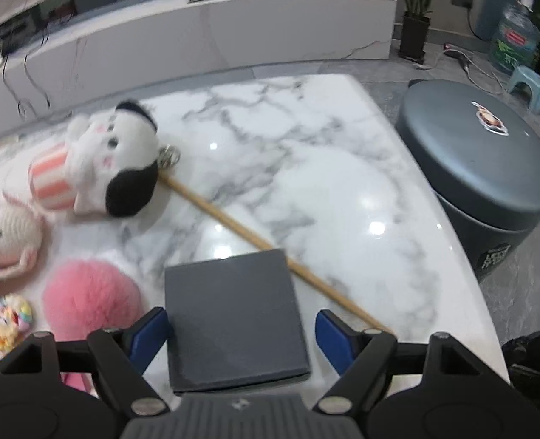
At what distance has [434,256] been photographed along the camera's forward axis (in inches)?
8.07

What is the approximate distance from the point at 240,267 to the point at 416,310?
0.11 metres

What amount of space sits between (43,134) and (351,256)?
38.0cm

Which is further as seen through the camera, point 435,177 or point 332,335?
point 435,177

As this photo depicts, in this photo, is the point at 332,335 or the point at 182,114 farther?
the point at 182,114

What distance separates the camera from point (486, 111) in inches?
12.34

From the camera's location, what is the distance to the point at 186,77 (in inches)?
44.87

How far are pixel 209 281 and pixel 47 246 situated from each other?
165 millimetres

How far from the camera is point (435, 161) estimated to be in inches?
11.23

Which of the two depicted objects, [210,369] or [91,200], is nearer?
[210,369]

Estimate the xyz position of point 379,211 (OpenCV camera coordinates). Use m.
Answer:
(0.081, -0.007, 0.229)

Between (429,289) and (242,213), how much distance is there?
14.0cm

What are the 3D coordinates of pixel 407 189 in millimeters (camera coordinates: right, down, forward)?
(109, -25, 240)

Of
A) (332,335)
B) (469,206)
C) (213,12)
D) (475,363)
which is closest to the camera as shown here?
(475,363)

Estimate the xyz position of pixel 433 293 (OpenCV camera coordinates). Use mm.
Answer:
(109, 46, 189)

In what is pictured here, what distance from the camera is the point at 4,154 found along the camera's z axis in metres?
0.32

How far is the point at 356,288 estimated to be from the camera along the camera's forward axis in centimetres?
19.4

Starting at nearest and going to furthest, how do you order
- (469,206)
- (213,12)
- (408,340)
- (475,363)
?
(475,363) → (408,340) → (469,206) → (213,12)

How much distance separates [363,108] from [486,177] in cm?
14.1

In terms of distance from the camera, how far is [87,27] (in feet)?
3.11

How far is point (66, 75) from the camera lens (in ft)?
3.29

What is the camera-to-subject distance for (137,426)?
0.150ft

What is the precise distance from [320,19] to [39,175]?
112.1 centimetres
